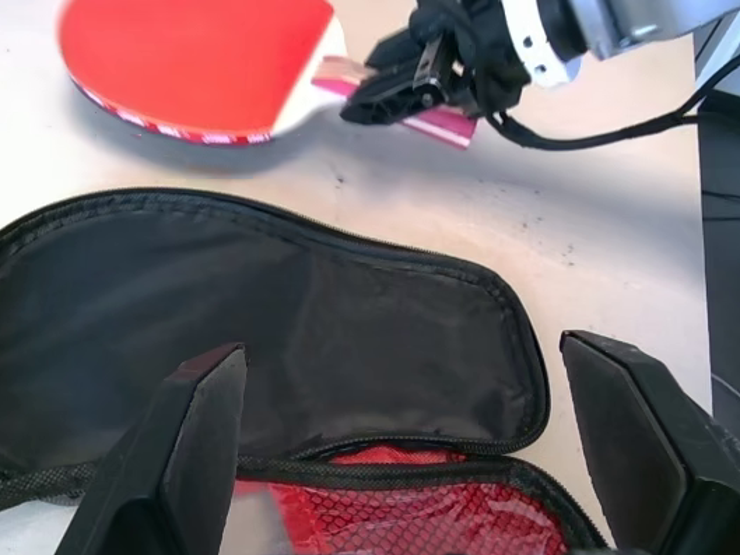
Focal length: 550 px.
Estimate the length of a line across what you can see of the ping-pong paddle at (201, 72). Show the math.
Actual size ≈ 17.6 cm
Edges: (70, 72), (368, 72)
Size in the image = 368 − 70 = 298 px
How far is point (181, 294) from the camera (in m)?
0.262
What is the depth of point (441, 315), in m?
0.276
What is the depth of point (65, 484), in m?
0.196
